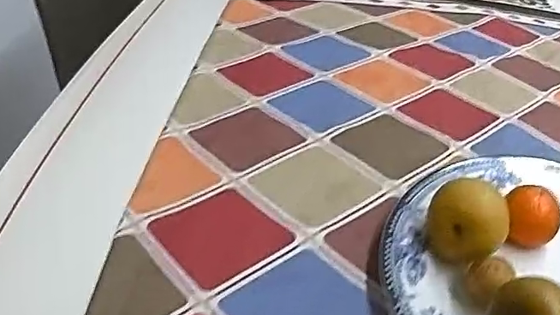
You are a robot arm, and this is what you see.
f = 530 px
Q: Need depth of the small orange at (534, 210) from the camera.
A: 0.299 m
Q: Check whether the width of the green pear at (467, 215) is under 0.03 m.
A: no
